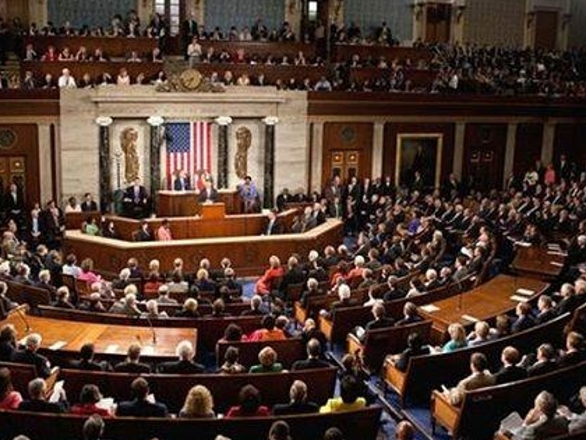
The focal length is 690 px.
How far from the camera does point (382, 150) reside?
2170 cm

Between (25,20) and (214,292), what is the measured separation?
14.8 metres

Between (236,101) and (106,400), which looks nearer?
(106,400)

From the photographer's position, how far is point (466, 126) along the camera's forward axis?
22.8 metres

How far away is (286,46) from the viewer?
22683 millimetres

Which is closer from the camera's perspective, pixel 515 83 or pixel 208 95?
pixel 208 95

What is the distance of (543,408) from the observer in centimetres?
623

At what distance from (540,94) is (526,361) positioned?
17.6 metres

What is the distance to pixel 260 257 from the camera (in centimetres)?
1539

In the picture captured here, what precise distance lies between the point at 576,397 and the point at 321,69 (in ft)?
50.1

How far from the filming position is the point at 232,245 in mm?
15070

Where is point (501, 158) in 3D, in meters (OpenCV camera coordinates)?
(7.04, -2.08, 23.69)

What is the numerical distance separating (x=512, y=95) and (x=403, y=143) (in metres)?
4.14

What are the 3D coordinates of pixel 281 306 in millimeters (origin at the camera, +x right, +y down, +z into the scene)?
(-203, 1442, 11502)

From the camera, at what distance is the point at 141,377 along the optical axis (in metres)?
6.45

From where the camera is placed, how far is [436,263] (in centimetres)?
1325

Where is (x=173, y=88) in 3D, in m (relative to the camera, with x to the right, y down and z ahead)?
(-3.18, -3.50, 18.08)

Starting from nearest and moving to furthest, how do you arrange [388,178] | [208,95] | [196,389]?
[196,389], [208,95], [388,178]

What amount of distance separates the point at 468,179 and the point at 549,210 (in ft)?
19.8

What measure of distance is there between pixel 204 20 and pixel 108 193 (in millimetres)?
8460

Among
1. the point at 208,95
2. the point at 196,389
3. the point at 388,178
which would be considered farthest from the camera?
the point at 388,178

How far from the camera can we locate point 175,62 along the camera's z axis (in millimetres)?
20400

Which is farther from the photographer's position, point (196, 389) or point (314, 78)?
point (314, 78)
